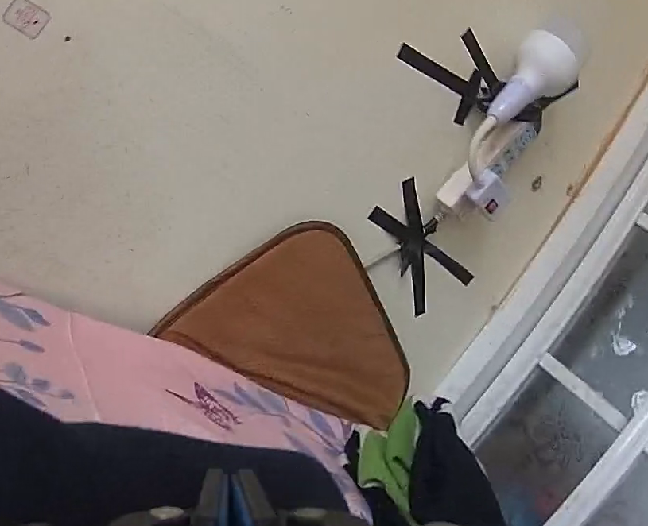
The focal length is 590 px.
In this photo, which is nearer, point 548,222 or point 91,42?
point 91,42

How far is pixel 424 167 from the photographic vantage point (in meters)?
0.668

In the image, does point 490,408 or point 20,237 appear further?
point 490,408

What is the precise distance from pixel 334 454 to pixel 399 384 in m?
0.224

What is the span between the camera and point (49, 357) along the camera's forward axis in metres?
0.402

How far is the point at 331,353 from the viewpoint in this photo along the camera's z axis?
690 millimetres

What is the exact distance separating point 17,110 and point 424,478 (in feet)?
1.549

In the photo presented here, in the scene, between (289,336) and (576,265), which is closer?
(289,336)

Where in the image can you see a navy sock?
[102, 477]

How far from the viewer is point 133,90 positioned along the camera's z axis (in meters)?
0.458

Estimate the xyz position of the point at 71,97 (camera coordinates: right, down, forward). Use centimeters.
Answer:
(-19.4, -13.7, 43.2)

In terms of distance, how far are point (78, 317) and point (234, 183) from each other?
0.187 m

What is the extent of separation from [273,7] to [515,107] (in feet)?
0.910

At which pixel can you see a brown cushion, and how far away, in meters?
(285,318), 0.633 meters

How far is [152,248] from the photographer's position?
0.529m

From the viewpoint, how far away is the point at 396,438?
21.89 inches

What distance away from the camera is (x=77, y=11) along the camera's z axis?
40.4 cm

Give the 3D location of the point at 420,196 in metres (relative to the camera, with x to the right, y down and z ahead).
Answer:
(0.112, -0.077, 0.682)

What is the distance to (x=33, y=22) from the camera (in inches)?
15.29
